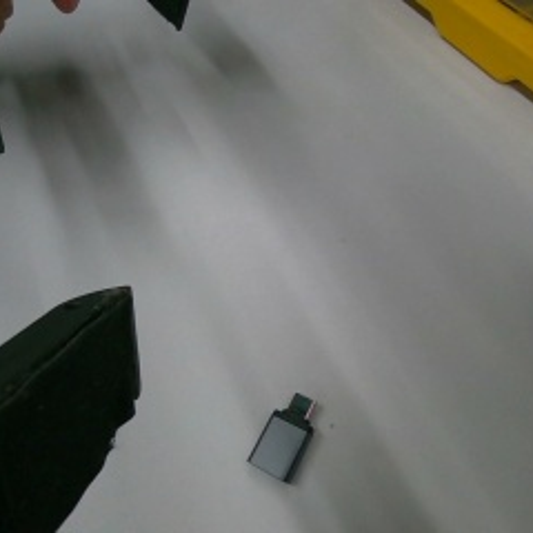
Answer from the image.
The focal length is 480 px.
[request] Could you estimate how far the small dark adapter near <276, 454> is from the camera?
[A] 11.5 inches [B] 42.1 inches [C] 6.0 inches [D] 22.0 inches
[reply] [C]
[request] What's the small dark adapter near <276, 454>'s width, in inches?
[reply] 0.6 inches
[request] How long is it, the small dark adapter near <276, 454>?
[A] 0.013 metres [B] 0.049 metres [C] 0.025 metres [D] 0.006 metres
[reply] [C]
